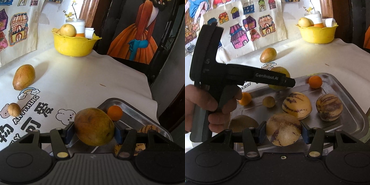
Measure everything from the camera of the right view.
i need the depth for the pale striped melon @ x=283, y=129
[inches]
Somewhere near 4.3 in.

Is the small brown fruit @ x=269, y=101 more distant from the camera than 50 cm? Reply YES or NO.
NO

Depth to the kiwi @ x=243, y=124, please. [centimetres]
The camera is 17.5 cm from the kiwi @ x=243, y=124.

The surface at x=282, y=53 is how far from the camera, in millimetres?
454 mm from the camera.

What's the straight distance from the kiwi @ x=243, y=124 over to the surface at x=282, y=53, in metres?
About 0.370 m, straight-line.

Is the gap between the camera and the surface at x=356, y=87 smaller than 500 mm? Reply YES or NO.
YES

